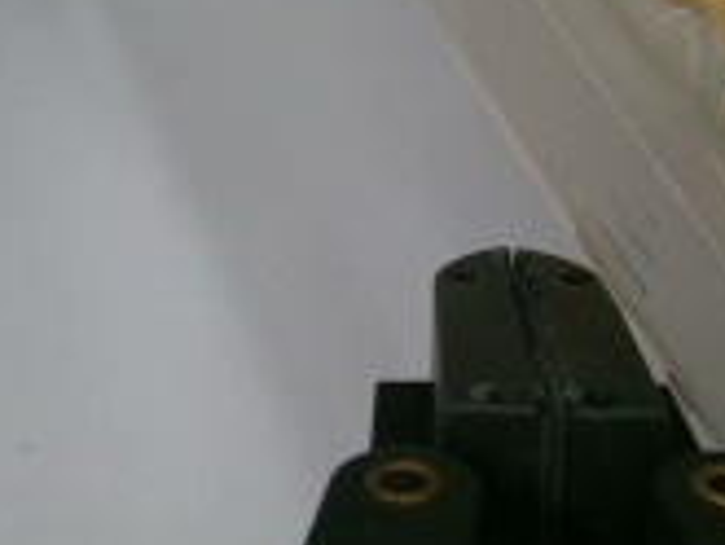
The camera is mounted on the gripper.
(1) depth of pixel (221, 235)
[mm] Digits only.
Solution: 199
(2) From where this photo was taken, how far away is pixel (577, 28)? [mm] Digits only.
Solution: 202
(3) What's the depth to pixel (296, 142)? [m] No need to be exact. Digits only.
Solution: 0.20
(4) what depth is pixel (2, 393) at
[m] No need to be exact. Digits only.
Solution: 0.20
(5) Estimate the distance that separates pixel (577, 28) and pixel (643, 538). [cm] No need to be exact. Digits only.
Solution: 15
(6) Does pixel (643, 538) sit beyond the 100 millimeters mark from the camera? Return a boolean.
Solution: False
